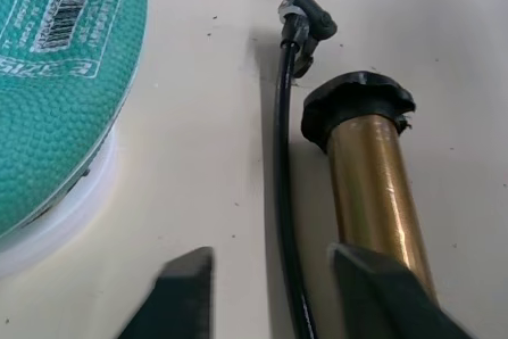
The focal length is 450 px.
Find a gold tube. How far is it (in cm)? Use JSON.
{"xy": [373, 199], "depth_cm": 15.3}
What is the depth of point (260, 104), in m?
0.21
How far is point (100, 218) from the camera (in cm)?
16.9
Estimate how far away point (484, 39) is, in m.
0.26
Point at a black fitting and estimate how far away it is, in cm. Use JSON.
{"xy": [352, 96], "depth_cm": 17.3}
